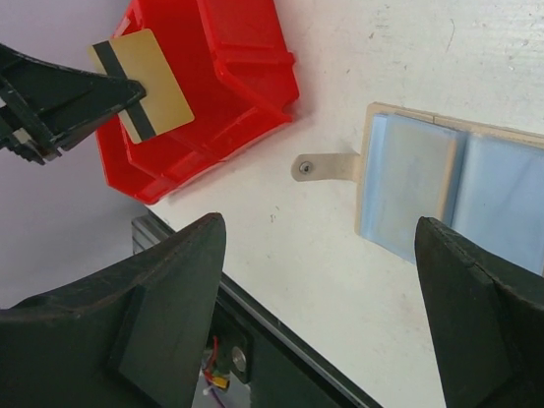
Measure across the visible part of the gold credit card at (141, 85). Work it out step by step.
Physical size ≈ 8.6 cm
Edge pixels: (118, 37), (164, 132)
Size in pixels = √((164 - 118)² + (132 - 37)²) = 106 px
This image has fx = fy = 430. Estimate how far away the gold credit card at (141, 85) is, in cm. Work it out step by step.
Distance = focal length × physical size / size in pixels = 430 × 8.6 / 106 = 34.9 cm
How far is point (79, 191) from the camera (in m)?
0.69
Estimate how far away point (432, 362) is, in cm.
30.3
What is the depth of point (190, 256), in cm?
10.9
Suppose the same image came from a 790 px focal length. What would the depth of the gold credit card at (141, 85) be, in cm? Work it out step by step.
Distance = focal length × physical size / size in pixels = 790 × 8.6 / 106 = 64.1 cm
